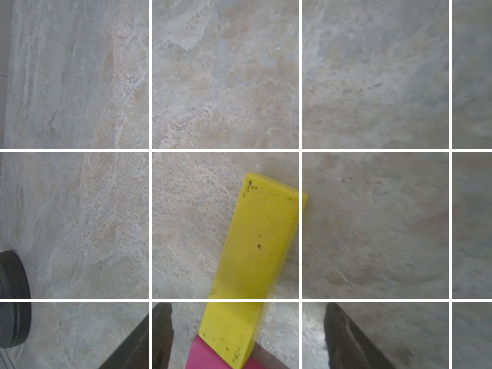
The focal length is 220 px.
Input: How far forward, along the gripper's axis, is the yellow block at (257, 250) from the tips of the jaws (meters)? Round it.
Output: 0.02 m
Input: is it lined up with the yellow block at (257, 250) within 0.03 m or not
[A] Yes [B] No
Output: A
